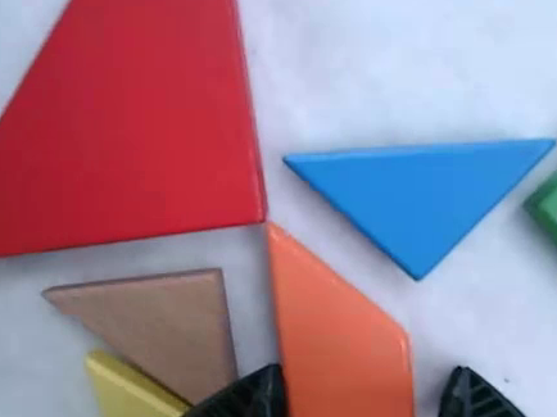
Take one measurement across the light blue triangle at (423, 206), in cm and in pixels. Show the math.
Actual size ≈ 2.4 cm
Opposite edges: (419, 146), (428, 274)
Size in pixels = √((428 - 419)² + (274 - 146)²) = 128 px
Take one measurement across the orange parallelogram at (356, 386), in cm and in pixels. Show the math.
Actual size ≈ 2.6 cm
Opposite edges: (288, 394), (412, 380)
Size in pixels = √((412 - 288)² + (394 - 380)²) = 125 px
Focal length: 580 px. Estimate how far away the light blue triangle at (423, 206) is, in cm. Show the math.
Distance = focal length · actual size / size in pixels = 580 · 2.4 / 128 = 10.9 cm
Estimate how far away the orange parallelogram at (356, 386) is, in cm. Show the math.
Distance = focal length · actual size / size in pixels = 580 · 2.6 / 125 = 12.1 cm
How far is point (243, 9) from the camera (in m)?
0.107
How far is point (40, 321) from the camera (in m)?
0.129
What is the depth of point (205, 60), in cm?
10.4
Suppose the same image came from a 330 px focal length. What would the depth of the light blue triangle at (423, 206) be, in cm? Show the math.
Distance = focal length · actual size / size in pixels = 330 · 2.4 / 128 = 6.2 cm
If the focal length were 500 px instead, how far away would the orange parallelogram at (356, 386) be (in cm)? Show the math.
Distance = focal length · actual size / size in pixels = 500 · 2.6 / 125 = 10.4 cm
